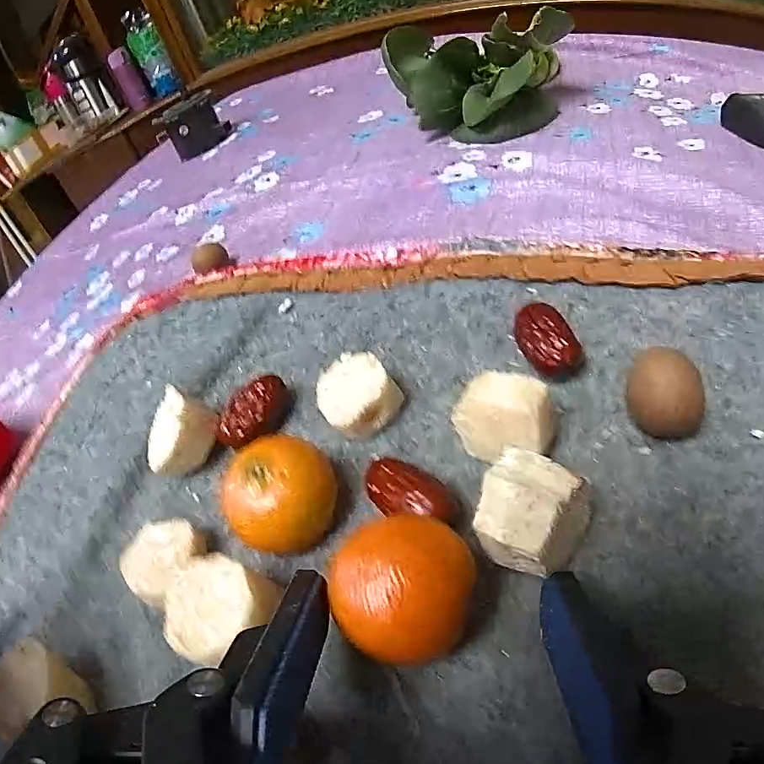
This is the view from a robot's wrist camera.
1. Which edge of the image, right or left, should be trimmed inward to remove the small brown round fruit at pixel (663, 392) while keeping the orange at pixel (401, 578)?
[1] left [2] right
2
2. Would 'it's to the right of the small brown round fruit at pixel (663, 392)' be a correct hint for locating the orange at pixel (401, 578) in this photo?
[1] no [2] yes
1
